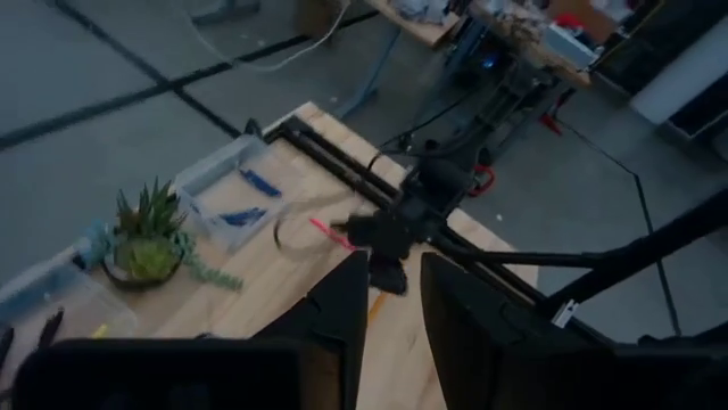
- I need to know if the spot at x=692, y=297 is closer than 560 centimetres to the camera. Answer yes or no.
- yes
- How far into the scene is the spot at x=421, y=51, counting from the camera? Roughly is fine. Write numbers in words.
- four hundred four centimetres
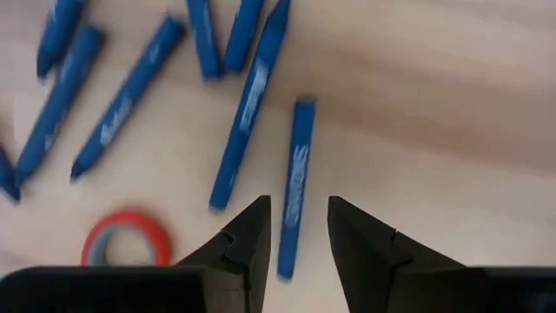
- I need to know if the spot at x=260, y=77 is closer than 6.6 centimetres to the camera. Answer yes or no.
- no
- How far into the scene is the spot at x=367, y=162, counting from the camera? Roughly is fine. Write numbers in words.
- eleven centimetres
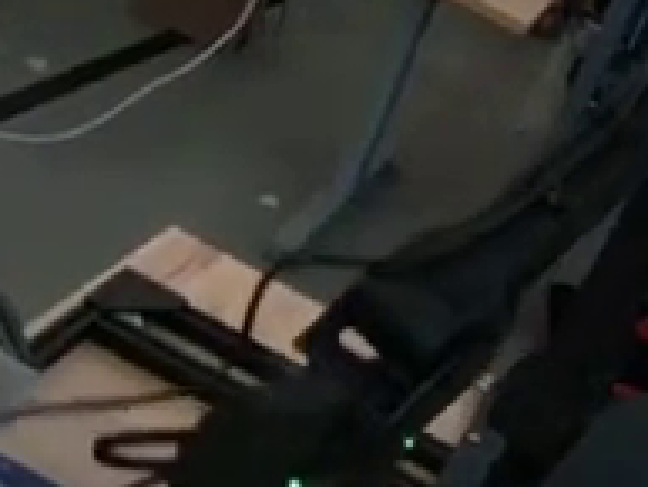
- I need to know if the spot at x=394, y=236 is closer than 460 centimetres to the camera. Answer yes or no.
- yes
- How far into the scene is the spot at x=280, y=300, counting from the camera? Roughly is fine. Write numbers in words.
- one hundred four centimetres
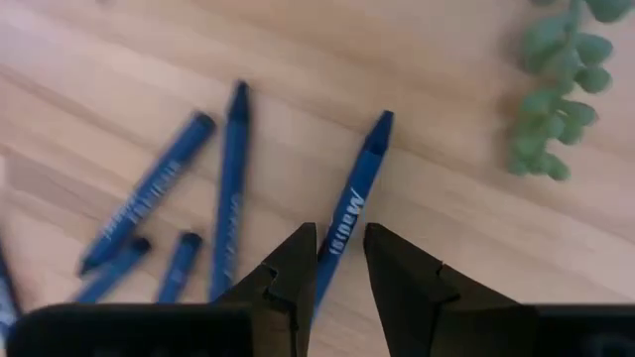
- I need to know if the spot at x=51, y=235 is closer than 20 centimetres to the camera. Answer yes or no.
- yes
- How far into the scene is the spot at x=150, y=57, counting from the camera? Roughly is fine. Write numbers in words.
- eleven centimetres
